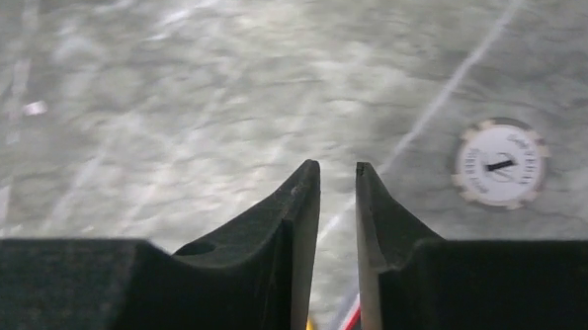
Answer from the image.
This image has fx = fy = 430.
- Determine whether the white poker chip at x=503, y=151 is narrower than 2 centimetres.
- nope
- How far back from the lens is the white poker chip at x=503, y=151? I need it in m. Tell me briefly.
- The white poker chip at x=503, y=151 is at a depth of 0.181 metres.
